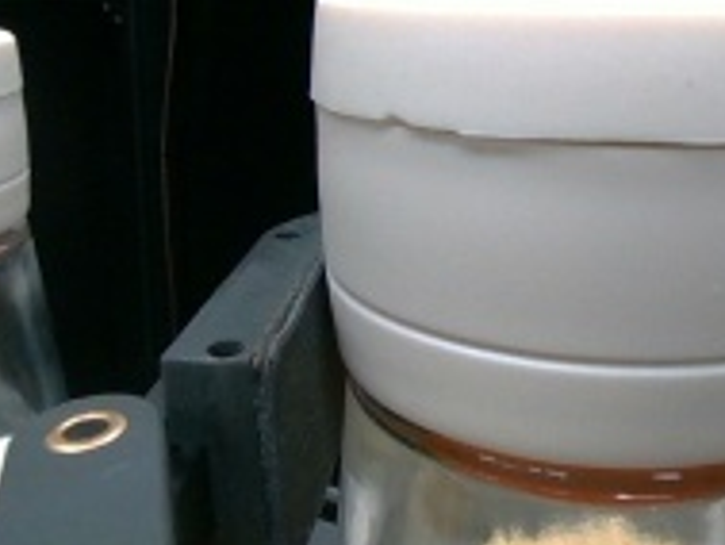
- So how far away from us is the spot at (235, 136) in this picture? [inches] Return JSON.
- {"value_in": 56.1}
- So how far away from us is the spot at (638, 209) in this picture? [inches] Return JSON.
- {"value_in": 2.3}
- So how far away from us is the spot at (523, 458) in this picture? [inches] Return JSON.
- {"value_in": 2.7}
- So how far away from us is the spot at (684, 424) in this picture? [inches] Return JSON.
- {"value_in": 2.5}
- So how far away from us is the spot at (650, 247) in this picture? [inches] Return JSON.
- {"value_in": 2.3}
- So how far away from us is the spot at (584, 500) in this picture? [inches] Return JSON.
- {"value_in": 2.7}
